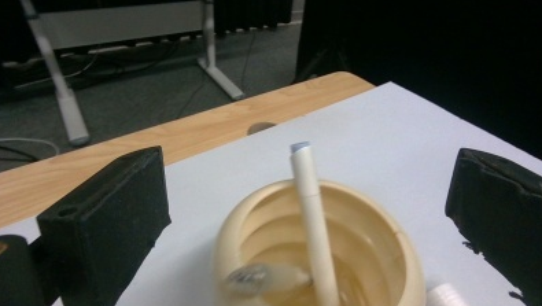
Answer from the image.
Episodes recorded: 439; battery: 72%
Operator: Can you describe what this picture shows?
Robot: A cream-coloured round container with slim white pen-like items in it sits on a white surface over a wooden table, between two dark gripper fingers.
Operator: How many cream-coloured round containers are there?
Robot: There is one cream-coloured round container.
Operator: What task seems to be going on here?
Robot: Putting pens into or taking them out of a holder.
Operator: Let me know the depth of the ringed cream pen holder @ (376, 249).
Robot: 169mm
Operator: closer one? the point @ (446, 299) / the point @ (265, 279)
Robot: The point @ (265, 279)
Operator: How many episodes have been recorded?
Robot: 439 episodes
